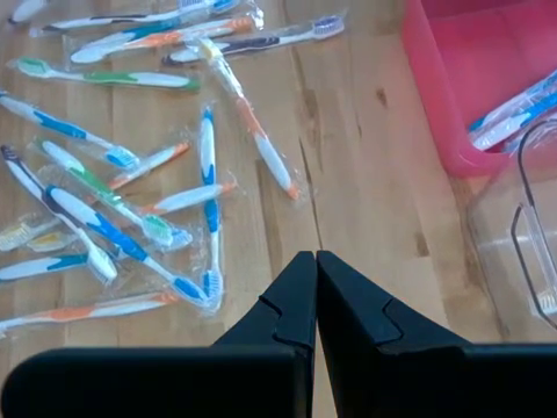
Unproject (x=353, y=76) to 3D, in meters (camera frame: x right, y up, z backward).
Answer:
(0.072, 0.128, -0.361)

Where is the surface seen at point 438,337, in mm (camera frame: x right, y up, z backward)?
(26, -21, -61)

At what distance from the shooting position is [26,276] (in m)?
0.325

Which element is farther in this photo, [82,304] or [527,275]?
[82,304]

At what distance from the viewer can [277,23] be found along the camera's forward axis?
38.4 centimetres

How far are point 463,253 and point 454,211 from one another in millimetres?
36

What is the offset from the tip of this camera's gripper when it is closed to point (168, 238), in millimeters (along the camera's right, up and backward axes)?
(-99, -6, -192)

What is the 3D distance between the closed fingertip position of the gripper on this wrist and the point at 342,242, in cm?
21.2

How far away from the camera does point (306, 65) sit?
0.368 meters

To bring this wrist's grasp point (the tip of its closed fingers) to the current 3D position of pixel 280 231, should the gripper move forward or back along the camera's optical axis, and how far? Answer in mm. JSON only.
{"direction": "forward", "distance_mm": 215}

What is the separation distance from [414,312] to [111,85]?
0.388 meters

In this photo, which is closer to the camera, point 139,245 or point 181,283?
point 181,283

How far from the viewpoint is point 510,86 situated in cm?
34.5

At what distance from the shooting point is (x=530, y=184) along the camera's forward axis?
0.317m

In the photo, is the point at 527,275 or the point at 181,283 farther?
the point at 181,283

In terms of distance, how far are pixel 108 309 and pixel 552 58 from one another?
46.0cm

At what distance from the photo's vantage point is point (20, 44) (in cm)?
40.1

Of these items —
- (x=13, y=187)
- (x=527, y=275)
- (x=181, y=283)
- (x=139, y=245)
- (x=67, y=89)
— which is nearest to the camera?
(x=527, y=275)

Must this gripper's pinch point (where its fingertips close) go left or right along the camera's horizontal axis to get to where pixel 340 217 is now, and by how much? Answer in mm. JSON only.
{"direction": "right", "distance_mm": 40}

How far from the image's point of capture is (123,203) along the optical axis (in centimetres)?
32.7

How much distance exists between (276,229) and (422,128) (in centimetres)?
16.2

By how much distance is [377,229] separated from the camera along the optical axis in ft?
1.043

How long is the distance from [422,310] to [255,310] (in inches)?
10.36

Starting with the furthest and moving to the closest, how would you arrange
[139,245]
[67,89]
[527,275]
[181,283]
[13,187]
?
[67,89], [13,187], [139,245], [181,283], [527,275]

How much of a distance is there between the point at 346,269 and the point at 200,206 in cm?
25.3

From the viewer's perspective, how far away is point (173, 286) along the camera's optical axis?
29.0cm

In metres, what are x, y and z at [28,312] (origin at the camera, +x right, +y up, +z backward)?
(-0.210, -0.087, -0.320)
